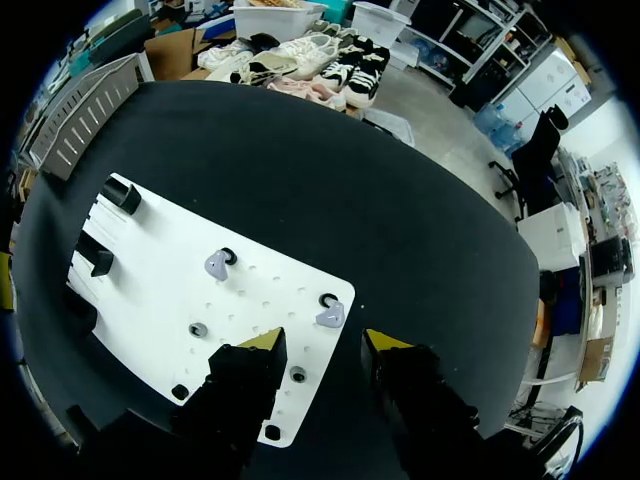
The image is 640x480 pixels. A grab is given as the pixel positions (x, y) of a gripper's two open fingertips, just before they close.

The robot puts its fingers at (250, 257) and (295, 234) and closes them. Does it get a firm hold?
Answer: No

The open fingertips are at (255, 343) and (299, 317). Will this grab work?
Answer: No

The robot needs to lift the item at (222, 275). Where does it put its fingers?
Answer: [[201, 273], [247, 267]]

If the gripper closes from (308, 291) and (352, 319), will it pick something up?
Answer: Yes

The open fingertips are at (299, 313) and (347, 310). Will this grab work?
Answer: Yes

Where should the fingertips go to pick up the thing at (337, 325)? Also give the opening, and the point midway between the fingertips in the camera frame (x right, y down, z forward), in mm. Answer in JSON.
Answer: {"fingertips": [[293, 302], [354, 325]], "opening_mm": 48, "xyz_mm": [0, 45, 145]}

